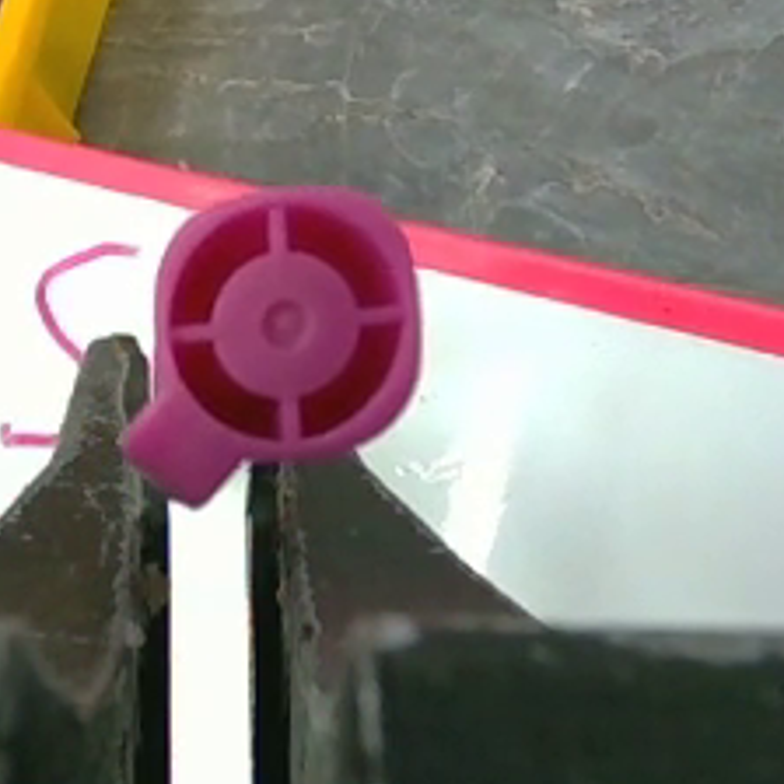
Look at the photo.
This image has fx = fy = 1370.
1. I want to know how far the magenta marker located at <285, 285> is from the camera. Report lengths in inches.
about 4 in
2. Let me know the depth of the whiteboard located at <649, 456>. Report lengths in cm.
about 18 cm
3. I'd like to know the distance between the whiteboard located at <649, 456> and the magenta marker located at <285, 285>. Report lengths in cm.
about 11 cm
